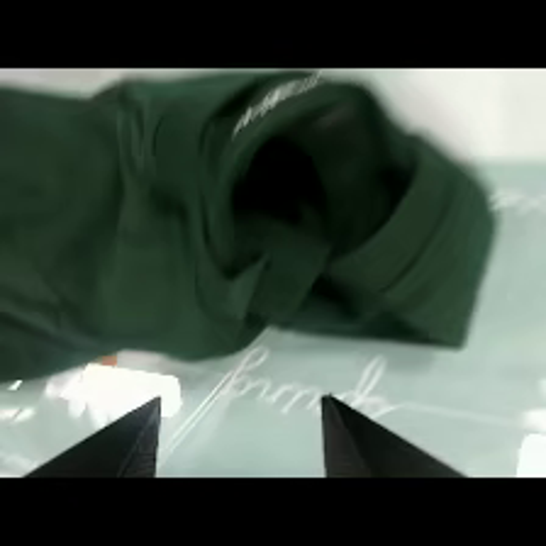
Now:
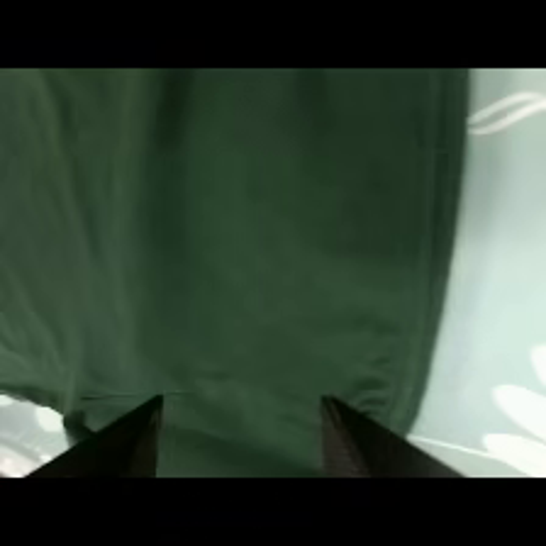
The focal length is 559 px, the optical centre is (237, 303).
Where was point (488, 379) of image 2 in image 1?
[532, 372]
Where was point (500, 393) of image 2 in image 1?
[539, 382]
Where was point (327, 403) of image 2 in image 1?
on the gripper
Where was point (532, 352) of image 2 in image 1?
out of view
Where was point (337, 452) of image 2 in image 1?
on the gripper
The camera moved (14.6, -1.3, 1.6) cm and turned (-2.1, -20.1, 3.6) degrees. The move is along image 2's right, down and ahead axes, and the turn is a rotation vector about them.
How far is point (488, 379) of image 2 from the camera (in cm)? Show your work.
In image 1: (532, 372)
Lens distortion: small
Corrected for the turn = (532, 372) rotated by (2.1, 20.1, -3.6) degrees = (859, 338)
Shift in x = 859 − 488 = 371 px
Pixels from centre = 859 − 237 = 622 px
Depth = (focal length × move right − pixels from centre × move ahead) ÷ shift = (559 × 14.6 − 622 × 1.6) ÷ 371 = (8161.4 − 995.2) ÷ 371 = 7166.2 ÷ 371 = 19.3 cm
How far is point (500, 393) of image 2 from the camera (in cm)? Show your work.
In image 1: (539, 382)
Lens distortion: small
Corrected for the turn = (539, 382) rotated by (2.1, 20.1, -3.6) degrees = (872, 351)
Shift in x = 872 − 500 = 372 px
Pixels from centre = 872 − 237 = 635 px
Depth = (focal length × move right − pixels from centre × move ahead) ÷ shift = (559 × 14.6 − 635 × 1.6) ÷ 372 = (8161.4 − 1016) ÷ 372 = 7145.4 ÷ 372 = 19.2 cm
